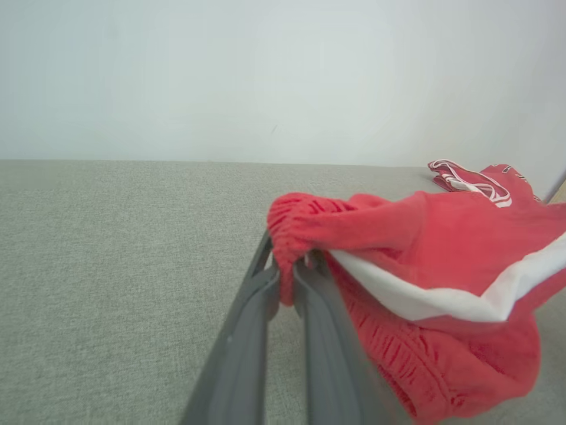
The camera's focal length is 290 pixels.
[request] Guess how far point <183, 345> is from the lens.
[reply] Point <183, 345> sits 175 millimeters from the camera.
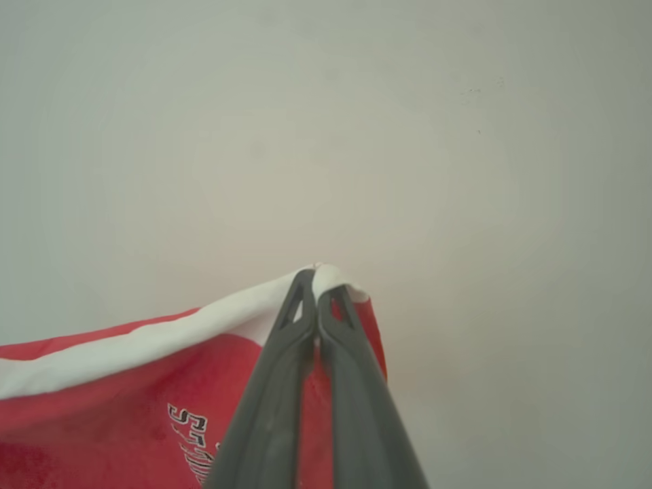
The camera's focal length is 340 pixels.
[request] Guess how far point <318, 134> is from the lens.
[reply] Point <318, 134> sits 286 millimeters from the camera.
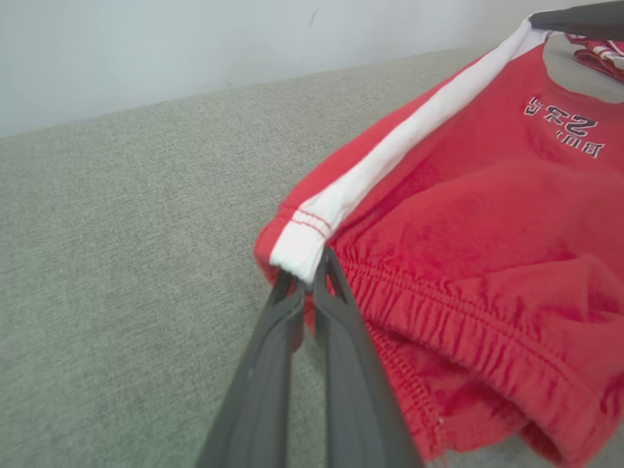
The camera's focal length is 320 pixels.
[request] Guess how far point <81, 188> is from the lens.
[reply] Point <81, 188> sits 173 millimeters from the camera.
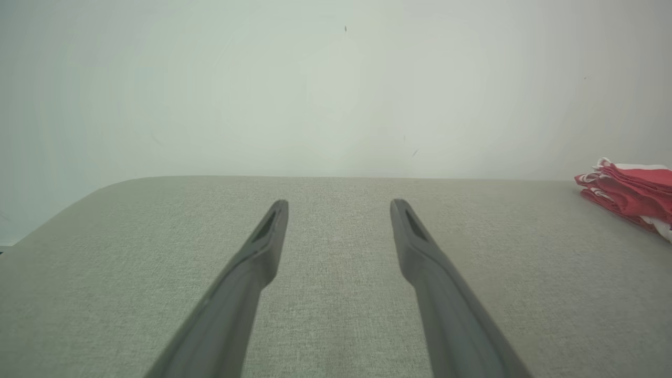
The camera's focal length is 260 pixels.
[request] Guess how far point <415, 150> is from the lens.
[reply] Point <415, 150> sits 620 millimeters from the camera.
